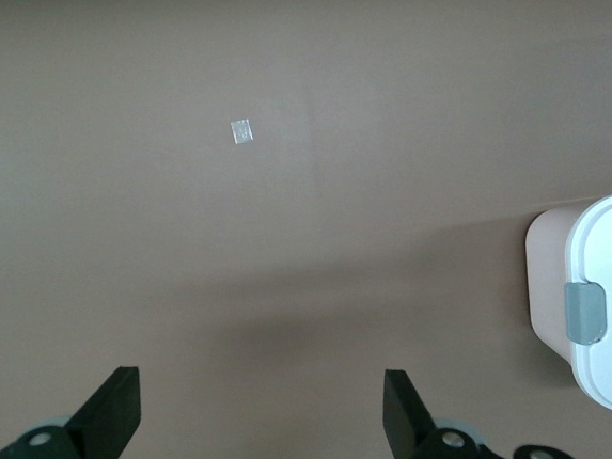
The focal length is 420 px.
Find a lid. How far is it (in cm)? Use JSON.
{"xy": [598, 238], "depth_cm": 41.9}
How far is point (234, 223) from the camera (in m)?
0.565
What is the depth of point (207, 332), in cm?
58.2
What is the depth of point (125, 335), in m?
0.584
